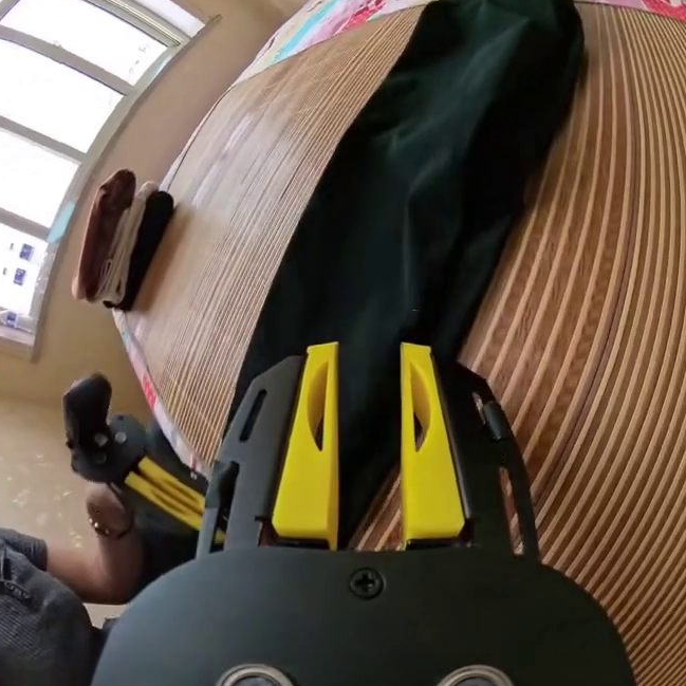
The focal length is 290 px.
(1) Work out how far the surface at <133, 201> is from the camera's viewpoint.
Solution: approximately 23.0 inches
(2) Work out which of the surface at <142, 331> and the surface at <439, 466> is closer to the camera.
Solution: the surface at <439, 466>
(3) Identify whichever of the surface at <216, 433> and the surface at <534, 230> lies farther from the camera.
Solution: the surface at <216, 433>
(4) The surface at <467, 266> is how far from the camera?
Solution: approximately 6.6 inches
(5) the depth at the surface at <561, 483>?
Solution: approximately 4.6 inches
